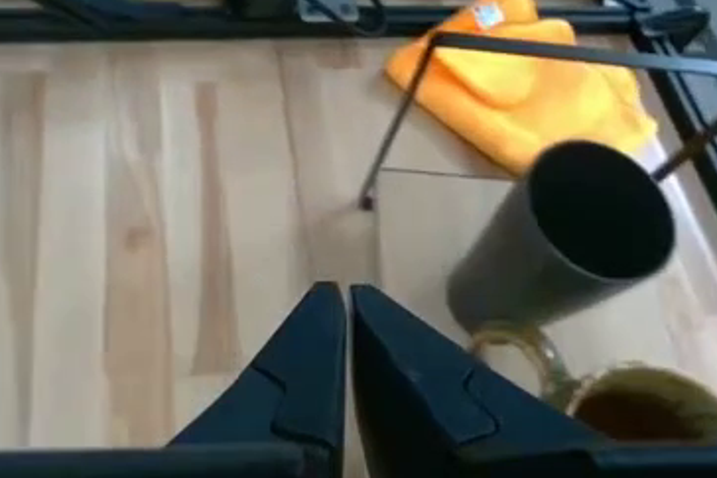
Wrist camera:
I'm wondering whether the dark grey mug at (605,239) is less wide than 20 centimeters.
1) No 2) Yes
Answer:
2) Yes
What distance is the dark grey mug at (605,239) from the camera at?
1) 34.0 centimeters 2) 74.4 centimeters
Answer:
1) 34.0 centimeters
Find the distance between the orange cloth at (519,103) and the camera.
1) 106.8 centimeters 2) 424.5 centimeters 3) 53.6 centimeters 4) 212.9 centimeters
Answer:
3) 53.6 centimeters
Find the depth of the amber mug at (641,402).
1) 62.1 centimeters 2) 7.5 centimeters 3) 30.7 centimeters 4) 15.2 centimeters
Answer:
3) 30.7 centimeters
